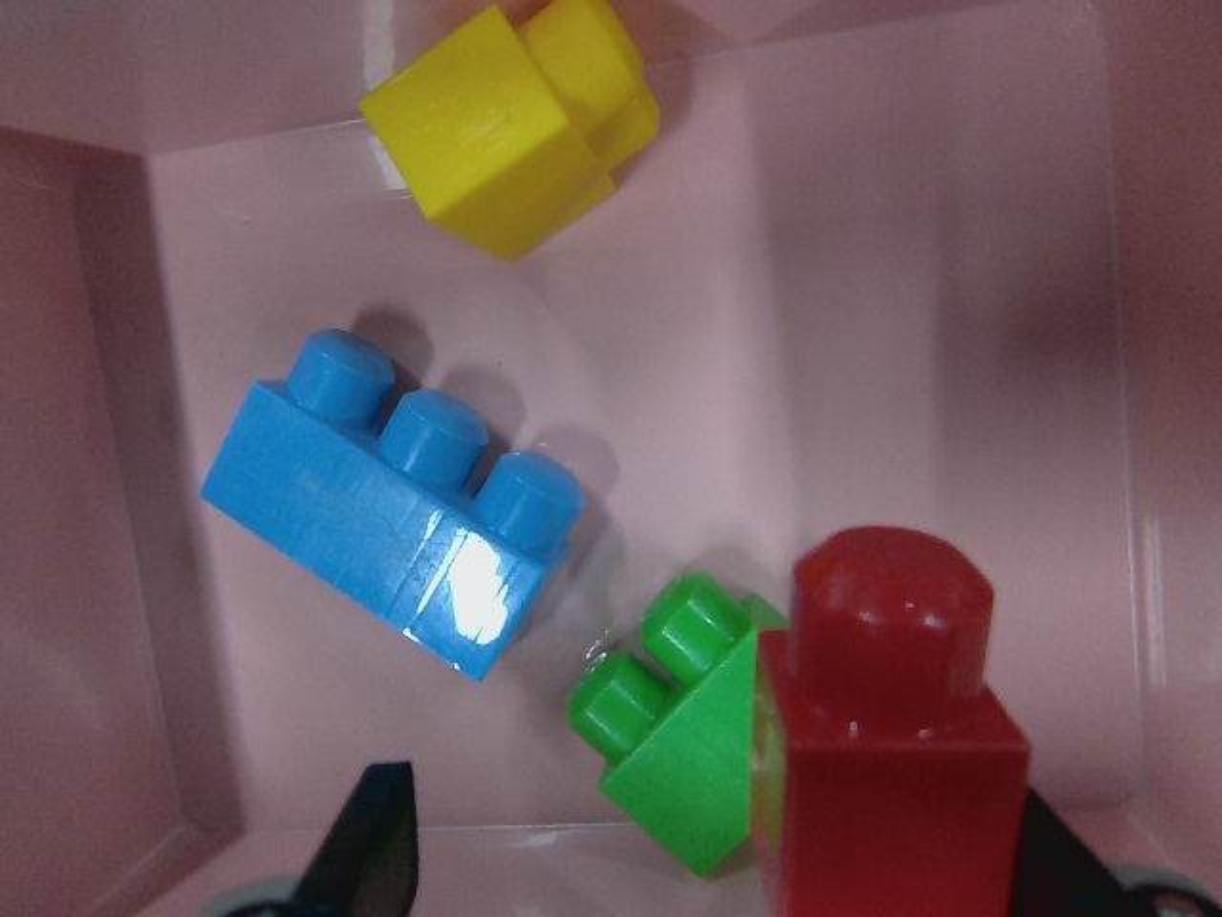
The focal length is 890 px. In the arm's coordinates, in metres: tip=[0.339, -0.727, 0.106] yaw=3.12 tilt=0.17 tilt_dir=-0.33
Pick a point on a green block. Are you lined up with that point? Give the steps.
Green block: pixel (667, 728)
Spot straight below the gripper: (707, 663)
Offset right in the picture ≈ -0.012 m
Offset up in the picture ≈ -0.018 m
Picture right, in the arm's axes = (cos(yaw), sin(yaw)) = (cos(3.12), sin(3.12)) = (-1.000, 0.022)
Picture up, in the arm's axes = (-sin(yaw), cos(yaw)) = (-0.022, -1.000)
Move = offset right · picture right + offset up · picture up = -0.012 · (-1.000, 0.022) + (-0.018) · (-0.022, -1.000) = (0.012, 0.018) m
Goal = tip + move = (0.339, -0.727) + (0.012, 0.018) = (0.351, -0.709) m
Distance to move = √(0.012² + 0.018²) = 0.022 m
Lined up (within 0.02 m)? 0.022 ≥ 0.02, so no
